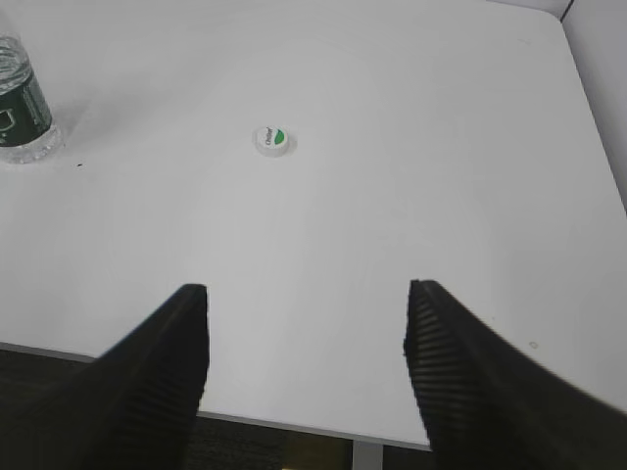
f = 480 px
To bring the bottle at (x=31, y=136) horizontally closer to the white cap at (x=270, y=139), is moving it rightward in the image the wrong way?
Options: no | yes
no
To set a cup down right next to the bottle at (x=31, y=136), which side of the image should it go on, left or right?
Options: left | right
left
